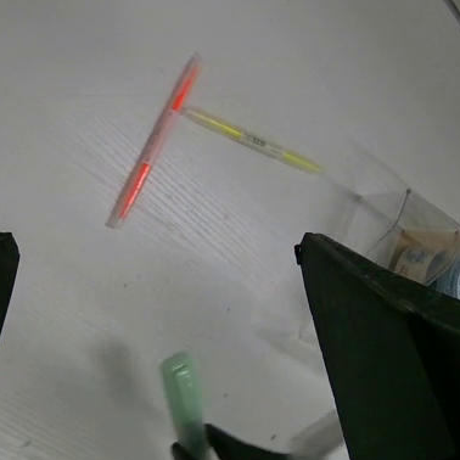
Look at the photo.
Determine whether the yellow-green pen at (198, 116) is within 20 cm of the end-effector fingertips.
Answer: No.
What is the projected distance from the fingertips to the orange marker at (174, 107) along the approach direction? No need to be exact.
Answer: 21 cm.
